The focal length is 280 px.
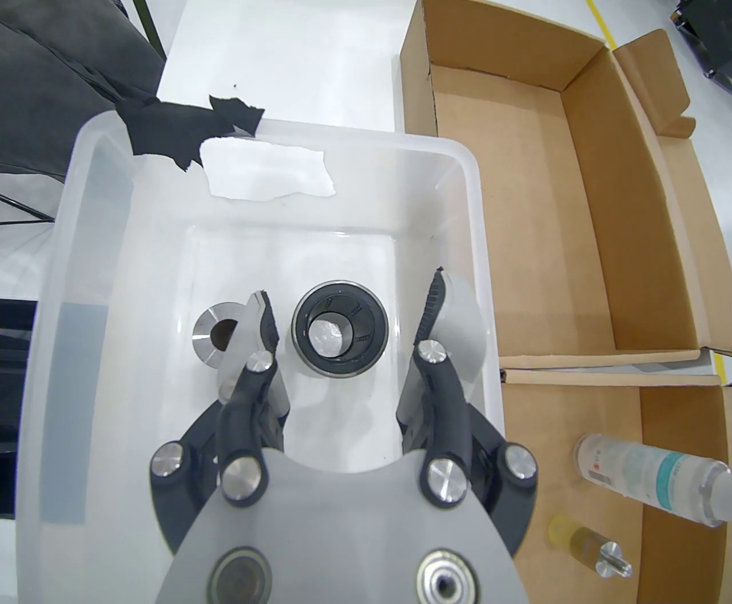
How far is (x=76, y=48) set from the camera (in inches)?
12.19

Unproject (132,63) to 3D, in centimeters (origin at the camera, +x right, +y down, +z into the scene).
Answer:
(-32.8, -33.6, 37.1)

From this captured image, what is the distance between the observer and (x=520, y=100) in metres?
0.29

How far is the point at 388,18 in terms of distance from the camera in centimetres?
29.4

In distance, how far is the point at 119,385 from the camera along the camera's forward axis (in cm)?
18.1

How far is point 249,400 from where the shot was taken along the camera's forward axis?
0.249 ft

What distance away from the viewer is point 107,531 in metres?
0.16

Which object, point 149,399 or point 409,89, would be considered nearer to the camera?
point 149,399

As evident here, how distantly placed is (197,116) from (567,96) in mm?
393

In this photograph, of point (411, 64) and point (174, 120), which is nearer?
point (174, 120)

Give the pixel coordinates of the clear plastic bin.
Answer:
[367,143]

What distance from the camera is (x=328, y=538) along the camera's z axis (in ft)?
0.16

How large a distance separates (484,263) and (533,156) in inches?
8.97

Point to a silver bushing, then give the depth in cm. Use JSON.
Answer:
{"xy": [207, 333], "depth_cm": 15.2}

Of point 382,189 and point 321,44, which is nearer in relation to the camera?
point 382,189

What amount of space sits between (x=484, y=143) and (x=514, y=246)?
11.2 cm

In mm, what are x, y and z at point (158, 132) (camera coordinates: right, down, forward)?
(-96, -77, 129)

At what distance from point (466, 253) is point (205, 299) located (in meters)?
0.18

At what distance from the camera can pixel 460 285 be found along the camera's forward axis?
10.6 cm
